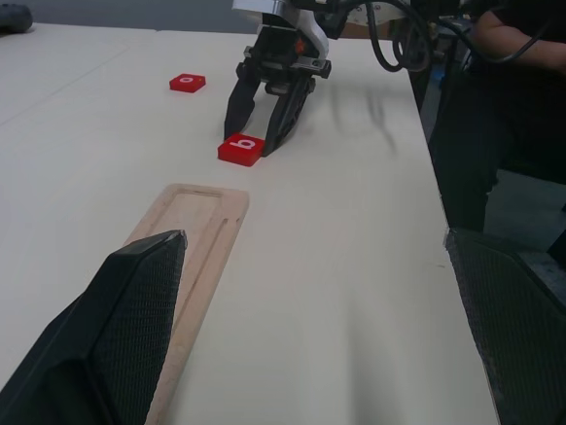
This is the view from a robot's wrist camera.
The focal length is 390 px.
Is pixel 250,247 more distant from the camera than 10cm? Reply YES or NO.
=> YES
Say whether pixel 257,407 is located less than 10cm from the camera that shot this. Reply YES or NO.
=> NO
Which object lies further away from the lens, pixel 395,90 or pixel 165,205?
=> pixel 395,90
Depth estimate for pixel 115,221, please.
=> 24.6cm
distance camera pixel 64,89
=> 42.2cm
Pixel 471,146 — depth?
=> 92.6cm
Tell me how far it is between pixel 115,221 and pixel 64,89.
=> 26.4cm
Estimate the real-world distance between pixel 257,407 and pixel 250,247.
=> 9.5cm
